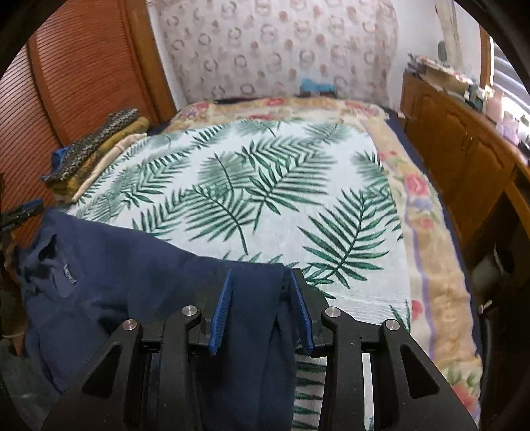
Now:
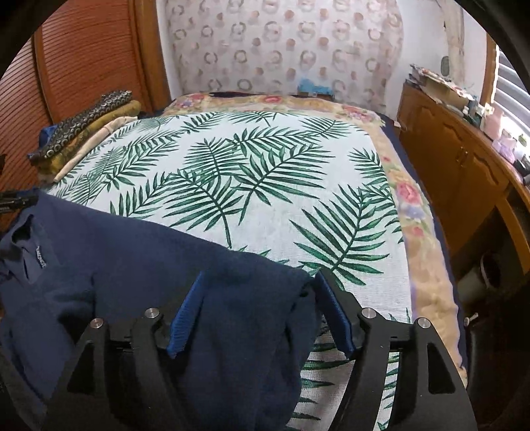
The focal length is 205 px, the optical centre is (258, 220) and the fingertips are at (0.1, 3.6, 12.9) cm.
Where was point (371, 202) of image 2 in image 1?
[372, 203]
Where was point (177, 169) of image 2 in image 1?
[192, 185]
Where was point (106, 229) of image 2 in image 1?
[130, 244]
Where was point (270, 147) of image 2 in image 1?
[277, 157]
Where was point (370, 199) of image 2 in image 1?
[371, 201]
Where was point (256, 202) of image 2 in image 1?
[267, 212]
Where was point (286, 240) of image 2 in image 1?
[296, 245]
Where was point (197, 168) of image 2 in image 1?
[211, 183]
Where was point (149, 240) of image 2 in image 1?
[172, 252]
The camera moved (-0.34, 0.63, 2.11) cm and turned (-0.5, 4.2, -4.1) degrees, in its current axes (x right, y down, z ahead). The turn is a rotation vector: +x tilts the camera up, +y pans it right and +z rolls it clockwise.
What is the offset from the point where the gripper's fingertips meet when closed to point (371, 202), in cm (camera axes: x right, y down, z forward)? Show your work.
Match in image 1: (372, 203)
Lens distortion: significant, but it mostly cancels in the depth
With the camera's turn undone = (372, 203) rotated by (0.5, -4.2, 4.1) degrees = (354, 209)
Shift in x = 354 − 371 = -17 px
Pixels from centre = 354 − 258 = 96 px
Depth = (focal length × move right − pixels from centre × move ahead) / shift = (205 × (-0.34) − 96 × 2.11) / (-17) = (-69.7 − 202.56) / (-17) = -272.26 / (-17) = 16.0 cm
Right of the camera ≈ 9.9 cm
Down from the camera ≈ -1.6 cm
Offset = (right, down, depth) − fingertips = (9.9, -1.6, 16.0) − (0.1, 3.6, 12.9) = (9.8, -5.2, 3.1) cm
Between the fingers? no
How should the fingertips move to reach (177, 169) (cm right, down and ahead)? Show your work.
Match in image 1: (192, 185)
Lens distortion: small
With the camera's turn undone = (192, 185) rotated by (0.5, -4.2, 4.1) degrees = (178, 177)
Shift in y = 177 − 169 = 8 px, too small to triangulate
Depth ≈ 21.7 cm
Right of the camera ≈ -9.4 cm
Down from the camera ≈ -5.8 cm
Offset = (right, down, depth) − fingertips = (-9.4, -5.8, 21.7) − (0.1, 3.6, 12.9) = (-9.5, -9.4, 8.8) cm
Between the fingers? no
